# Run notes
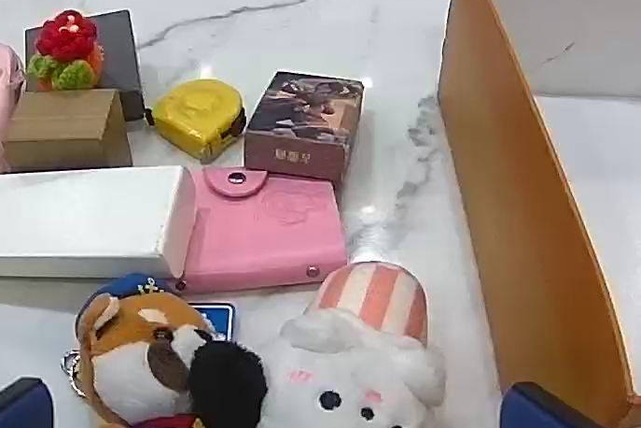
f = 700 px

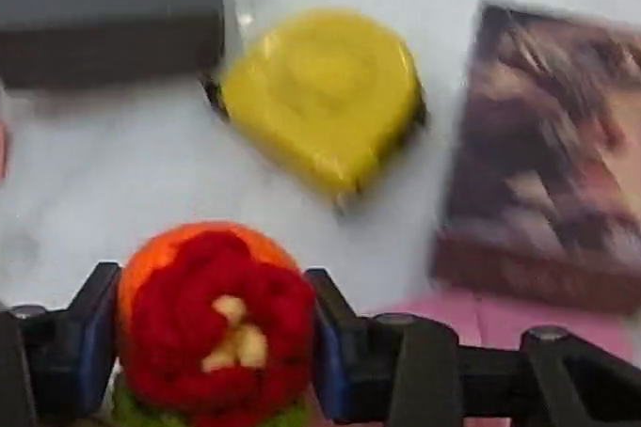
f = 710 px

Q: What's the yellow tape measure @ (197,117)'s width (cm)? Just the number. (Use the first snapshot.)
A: 5.3
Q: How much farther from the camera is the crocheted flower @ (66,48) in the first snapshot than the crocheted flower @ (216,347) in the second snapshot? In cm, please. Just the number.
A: 26.0
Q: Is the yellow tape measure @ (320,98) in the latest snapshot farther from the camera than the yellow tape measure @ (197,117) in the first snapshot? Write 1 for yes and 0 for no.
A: 0
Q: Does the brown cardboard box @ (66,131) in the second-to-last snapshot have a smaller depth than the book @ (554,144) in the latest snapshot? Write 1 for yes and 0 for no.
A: 0
